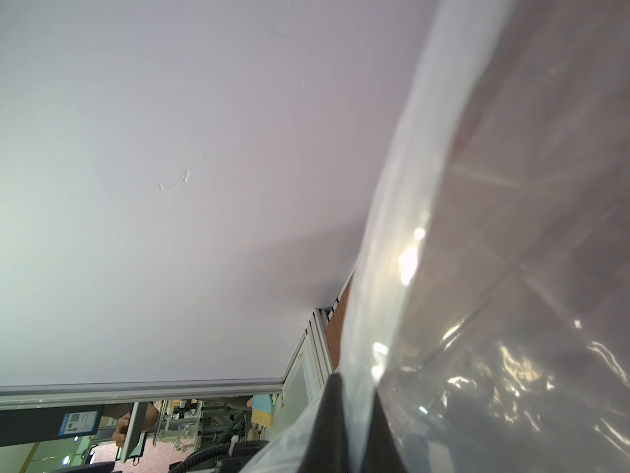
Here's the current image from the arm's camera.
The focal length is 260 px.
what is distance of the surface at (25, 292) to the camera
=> 48.3 cm
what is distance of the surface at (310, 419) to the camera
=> 12.6 cm
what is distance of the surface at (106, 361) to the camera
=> 61.0 cm
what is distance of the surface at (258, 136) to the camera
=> 41.2 cm
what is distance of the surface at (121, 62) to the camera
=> 33.7 cm
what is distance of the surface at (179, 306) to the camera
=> 56.7 cm
